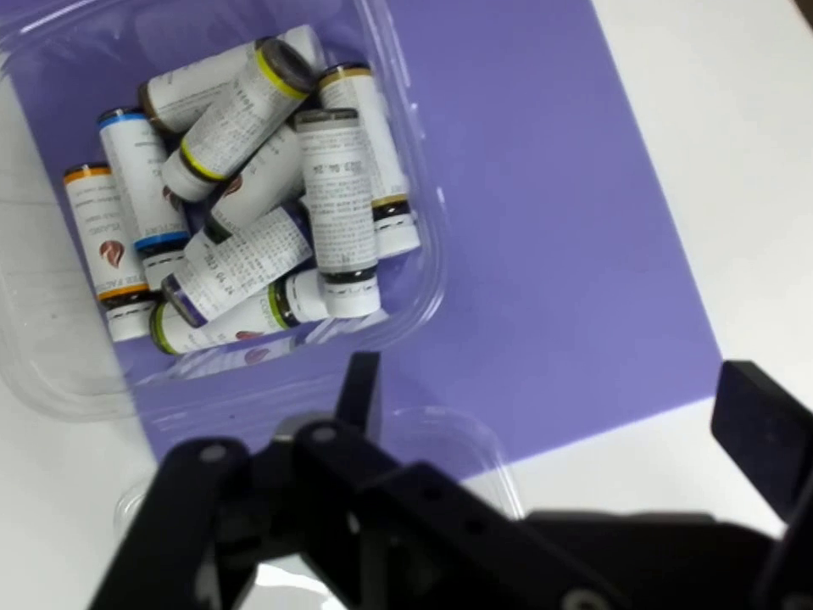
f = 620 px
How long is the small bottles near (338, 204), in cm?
8.2 cm

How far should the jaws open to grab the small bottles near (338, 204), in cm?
2.5 cm

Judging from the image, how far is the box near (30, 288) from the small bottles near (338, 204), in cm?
18.0 cm

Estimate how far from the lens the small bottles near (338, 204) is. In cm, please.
23.7 cm

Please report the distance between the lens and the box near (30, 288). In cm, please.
30.7 cm

